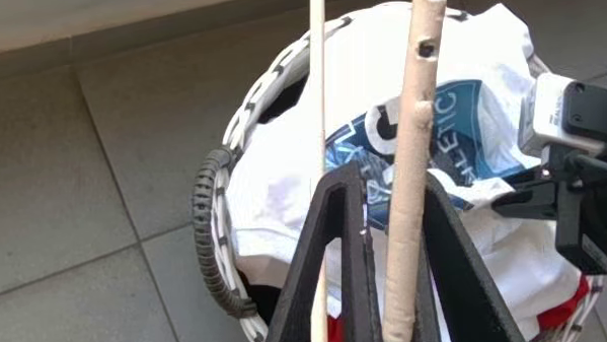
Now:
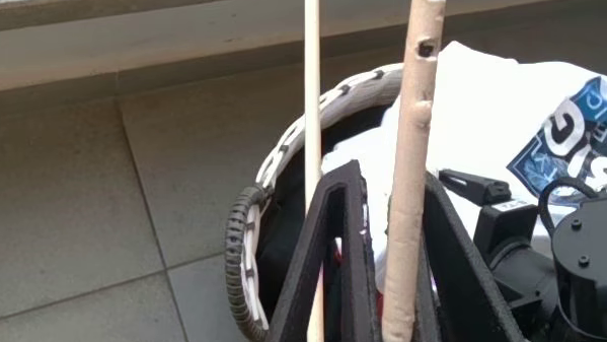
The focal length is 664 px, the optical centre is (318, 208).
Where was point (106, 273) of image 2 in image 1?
[77, 250]
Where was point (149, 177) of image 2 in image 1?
[114, 147]
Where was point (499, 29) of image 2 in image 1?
out of view
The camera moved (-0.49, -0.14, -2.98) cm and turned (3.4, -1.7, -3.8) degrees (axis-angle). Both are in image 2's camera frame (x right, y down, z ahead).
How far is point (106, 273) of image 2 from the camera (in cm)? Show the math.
In image 1: (77, 250)
Lens distortion: small
Corrected for the turn = (77, 250) rotated by (-3.4, 1.7, 3.8) degrees = (94, 274)
Shift in x = 94 - 106 = -12 px
Pixels from centre = 94 - 318 = -224 px
Depth = (focal length * move right - pixels from centre * move ahead) / shift = (664 * (-0.49) - (-224) * (-2.98)) / (-12) = (-325.36 - 667.52) / (-12) = -992.88 / (-12) = 82.7 cm
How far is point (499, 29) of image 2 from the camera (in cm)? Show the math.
In image 1: out of view, so can't triangulate
Estimated depth: about 112.2 cm
